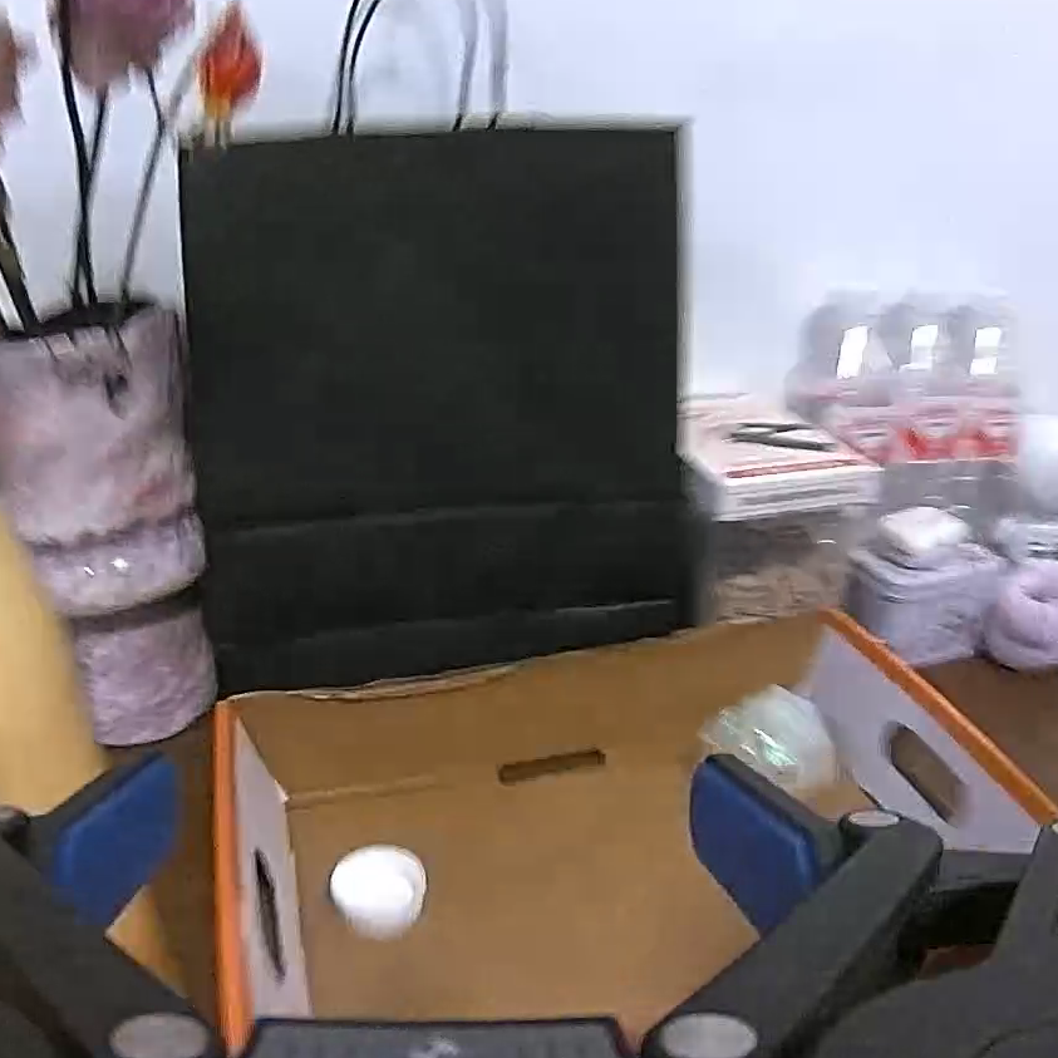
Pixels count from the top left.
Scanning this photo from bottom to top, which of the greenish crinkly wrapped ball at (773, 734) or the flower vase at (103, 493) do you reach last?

the flower vase

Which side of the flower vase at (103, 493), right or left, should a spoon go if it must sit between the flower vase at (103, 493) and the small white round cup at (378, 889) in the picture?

right

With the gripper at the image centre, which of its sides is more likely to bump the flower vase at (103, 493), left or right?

left

